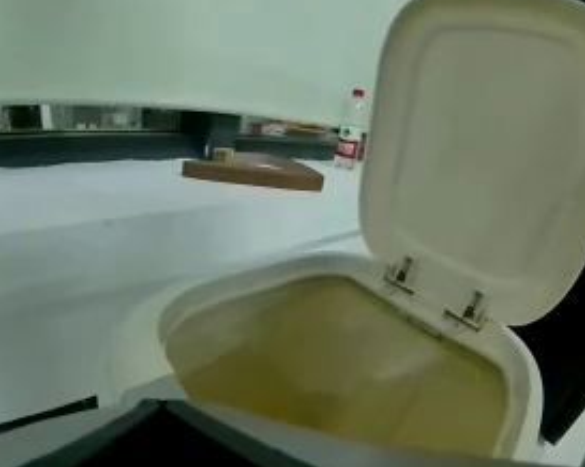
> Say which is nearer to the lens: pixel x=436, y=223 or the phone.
No phone visible.
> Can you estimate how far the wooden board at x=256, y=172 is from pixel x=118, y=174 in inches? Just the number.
9.1
